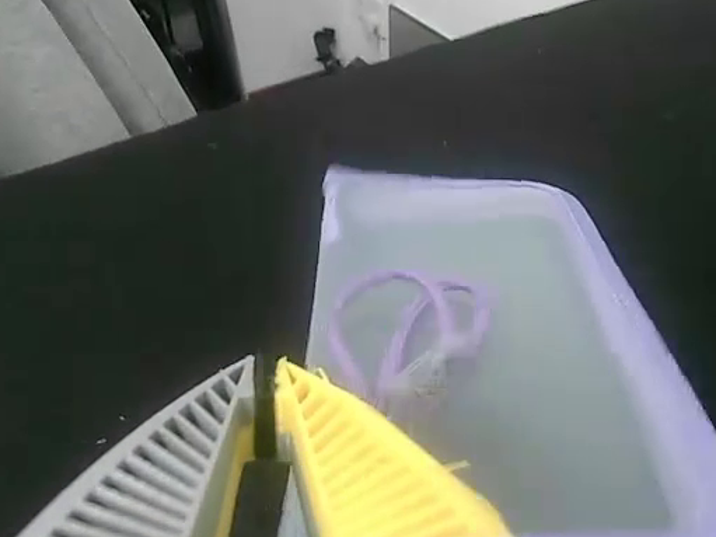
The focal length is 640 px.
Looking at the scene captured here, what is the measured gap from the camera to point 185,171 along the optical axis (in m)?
0.410

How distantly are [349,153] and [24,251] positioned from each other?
0.666ft

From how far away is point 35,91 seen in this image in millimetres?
598

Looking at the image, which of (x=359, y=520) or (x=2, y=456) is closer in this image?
(x=359, y=520)

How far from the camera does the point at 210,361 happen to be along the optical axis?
287mm

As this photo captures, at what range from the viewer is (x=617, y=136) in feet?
1.276

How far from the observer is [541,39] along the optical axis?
49.8 centimetres

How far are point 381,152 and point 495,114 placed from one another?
82 millimetres

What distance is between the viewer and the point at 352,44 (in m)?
1.560

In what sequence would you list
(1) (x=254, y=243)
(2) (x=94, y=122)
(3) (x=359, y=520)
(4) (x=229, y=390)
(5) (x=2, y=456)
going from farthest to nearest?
(2) (x=94, y=122), (1) (x=254, y=243), (5) (x=2, y=456), (4) (x=229, y=390), (3) (x=359, y=520)

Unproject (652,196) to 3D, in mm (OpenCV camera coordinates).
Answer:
(154, -37, 345)

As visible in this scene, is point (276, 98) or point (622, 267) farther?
point (276, 98)

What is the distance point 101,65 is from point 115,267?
1.348 feet

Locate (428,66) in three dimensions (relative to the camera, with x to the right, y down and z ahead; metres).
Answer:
(0.052, -0.151, 0.485)

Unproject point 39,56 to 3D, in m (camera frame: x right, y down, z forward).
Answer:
(-0.298, -0.198, 0.588)

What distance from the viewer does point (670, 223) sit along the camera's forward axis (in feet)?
1.076

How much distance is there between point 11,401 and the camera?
279 mm

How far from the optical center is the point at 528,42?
1.627ft

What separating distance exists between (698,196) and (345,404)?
294 mm

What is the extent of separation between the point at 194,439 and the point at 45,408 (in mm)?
205

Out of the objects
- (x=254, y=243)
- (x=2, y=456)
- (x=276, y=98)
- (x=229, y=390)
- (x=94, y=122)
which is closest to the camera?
(x=229, y=390)

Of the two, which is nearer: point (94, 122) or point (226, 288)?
point (226, 288)
